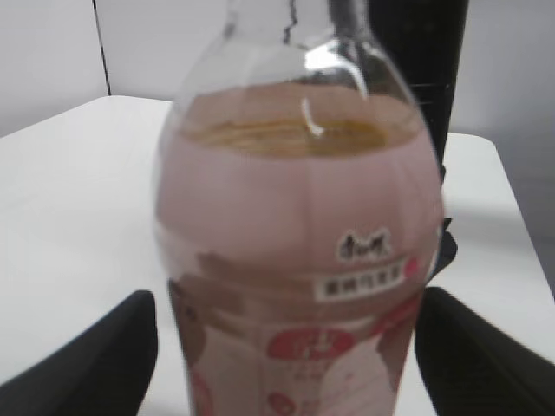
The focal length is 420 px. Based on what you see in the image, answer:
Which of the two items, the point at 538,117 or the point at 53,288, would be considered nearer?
the point at 53,288

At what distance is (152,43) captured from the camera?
24.66 inches

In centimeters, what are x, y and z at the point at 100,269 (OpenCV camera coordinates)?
(-13.0, 5.3, 31.0)

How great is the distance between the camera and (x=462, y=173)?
0.455m

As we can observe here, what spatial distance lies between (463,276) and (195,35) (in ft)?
1.575

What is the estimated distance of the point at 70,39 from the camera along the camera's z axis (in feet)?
1.967

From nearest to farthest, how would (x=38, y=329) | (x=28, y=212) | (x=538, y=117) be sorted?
(x=38, y=329) → (x=28, y=212) → (x=538, y=117)

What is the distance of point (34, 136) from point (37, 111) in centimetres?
12.0

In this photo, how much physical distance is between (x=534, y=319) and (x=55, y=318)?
0.981 ft

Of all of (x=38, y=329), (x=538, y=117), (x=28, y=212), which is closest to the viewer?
(x=38, y=329)

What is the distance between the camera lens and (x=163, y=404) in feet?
0.713

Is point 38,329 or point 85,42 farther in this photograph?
point 85,42

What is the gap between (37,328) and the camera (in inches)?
9.98

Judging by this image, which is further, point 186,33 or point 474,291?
point 186,33

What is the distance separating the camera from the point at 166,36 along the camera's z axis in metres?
0.615

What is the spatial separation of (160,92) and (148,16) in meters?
0.108

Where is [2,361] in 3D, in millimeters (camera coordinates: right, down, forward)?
(-149, 89, 230)

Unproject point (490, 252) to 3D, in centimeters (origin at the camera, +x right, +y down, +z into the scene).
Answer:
(16.3, 4.4, 33.2)

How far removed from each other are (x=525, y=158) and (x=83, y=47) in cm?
62.4

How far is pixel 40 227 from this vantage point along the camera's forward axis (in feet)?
1.116

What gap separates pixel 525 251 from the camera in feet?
1.118

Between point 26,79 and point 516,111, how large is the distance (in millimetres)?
612

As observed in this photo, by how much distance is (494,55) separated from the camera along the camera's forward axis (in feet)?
1.631
